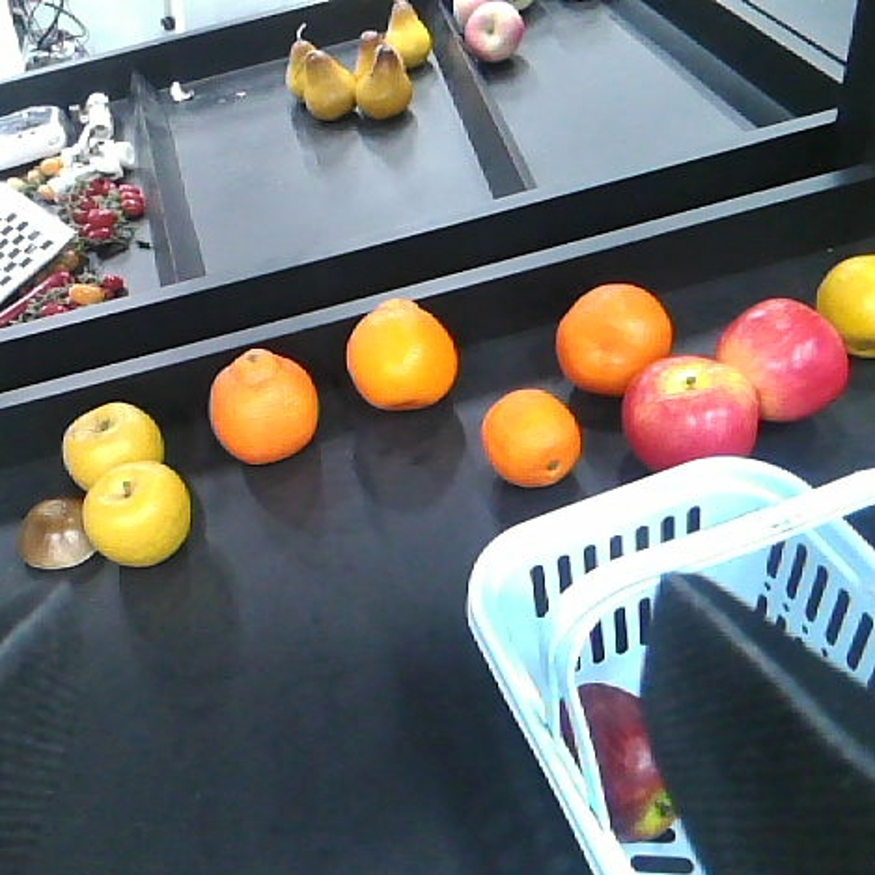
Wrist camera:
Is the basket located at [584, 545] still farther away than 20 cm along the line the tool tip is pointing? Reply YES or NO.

YES

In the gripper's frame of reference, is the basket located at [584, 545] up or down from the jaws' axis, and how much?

down: 18.2 cm

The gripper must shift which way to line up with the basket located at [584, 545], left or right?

right

